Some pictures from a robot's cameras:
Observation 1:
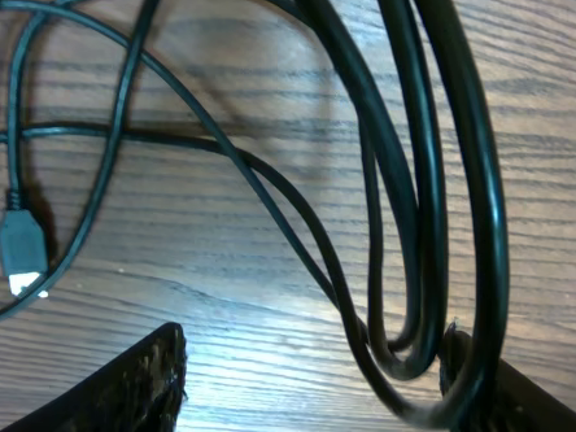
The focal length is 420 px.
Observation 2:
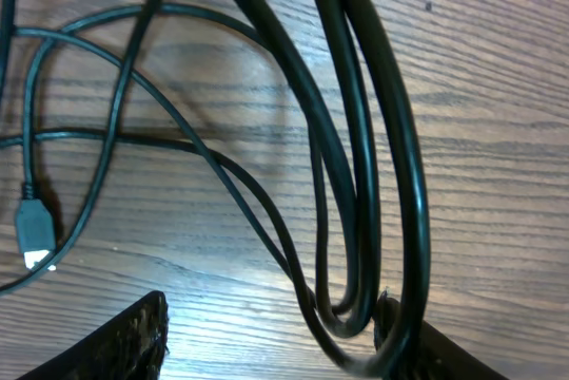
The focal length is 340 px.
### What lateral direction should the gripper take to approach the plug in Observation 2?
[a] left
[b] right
a

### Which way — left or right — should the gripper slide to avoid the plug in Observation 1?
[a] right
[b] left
a

